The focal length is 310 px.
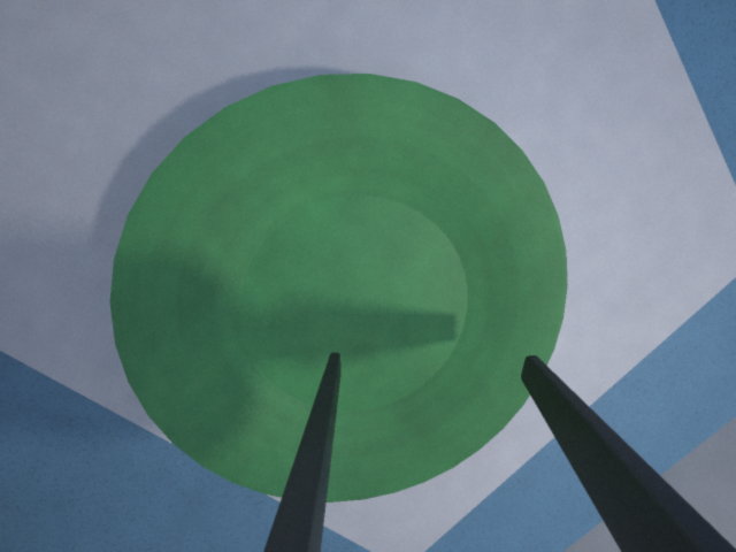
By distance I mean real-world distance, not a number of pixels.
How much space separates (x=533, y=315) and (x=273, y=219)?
15.1cm

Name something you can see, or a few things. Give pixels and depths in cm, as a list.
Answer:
- plate [343, 265]: 16.3 cm

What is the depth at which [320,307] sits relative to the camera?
0.17 metres

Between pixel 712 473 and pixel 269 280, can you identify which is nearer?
pixel 269 280

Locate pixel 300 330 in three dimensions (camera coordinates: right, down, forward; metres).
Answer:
(-0.037, 0.030, 0.169)

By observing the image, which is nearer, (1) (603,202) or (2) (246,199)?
(2) (246,199)

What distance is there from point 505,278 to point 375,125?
0.11 m

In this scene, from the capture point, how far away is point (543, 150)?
168mm

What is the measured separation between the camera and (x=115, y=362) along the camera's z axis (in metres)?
0.16

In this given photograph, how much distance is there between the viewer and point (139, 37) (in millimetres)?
127

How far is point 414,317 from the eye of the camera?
0.587ft

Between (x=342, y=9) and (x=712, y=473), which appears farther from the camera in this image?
(x=712, y=473)

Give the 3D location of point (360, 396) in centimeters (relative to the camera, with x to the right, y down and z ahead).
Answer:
(-0.5, 7.3, 18.8)

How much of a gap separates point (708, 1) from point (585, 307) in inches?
6.88

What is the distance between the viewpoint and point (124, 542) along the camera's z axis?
0.20 meters

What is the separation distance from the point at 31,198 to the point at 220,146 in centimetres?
9.2

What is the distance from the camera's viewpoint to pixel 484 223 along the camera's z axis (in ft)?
0.53

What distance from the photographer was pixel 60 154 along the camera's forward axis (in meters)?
0.13
